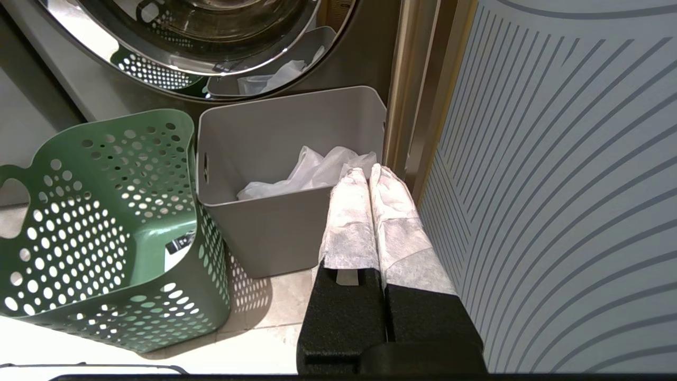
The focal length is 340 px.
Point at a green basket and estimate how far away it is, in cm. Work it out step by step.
Pixel: (88, 284)
Edges: (82, 124), (125, 348)
Size in the image = √((125 − 82)² + (348 − 124)²) = 228 px
True size ≈ 42.2 cm
Distance = focal length × true size ÷ size in the image = 340 × 42.2 ÷ 228 = 62.9 cm
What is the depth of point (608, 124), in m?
0.170
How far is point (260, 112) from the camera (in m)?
0.716
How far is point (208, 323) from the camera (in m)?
0.646
